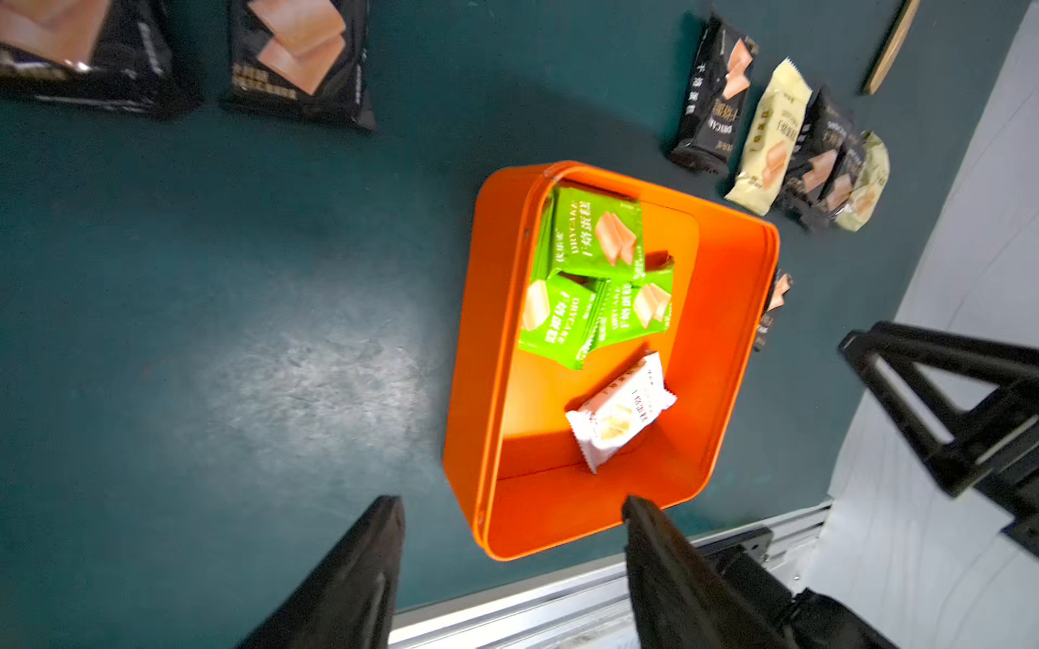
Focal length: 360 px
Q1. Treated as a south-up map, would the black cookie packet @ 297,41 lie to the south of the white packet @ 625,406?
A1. yes

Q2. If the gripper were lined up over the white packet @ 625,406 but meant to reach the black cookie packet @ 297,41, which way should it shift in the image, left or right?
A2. left

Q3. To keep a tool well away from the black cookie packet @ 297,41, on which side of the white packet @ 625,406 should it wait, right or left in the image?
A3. right

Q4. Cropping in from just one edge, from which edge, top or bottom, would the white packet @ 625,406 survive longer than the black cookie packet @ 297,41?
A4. top

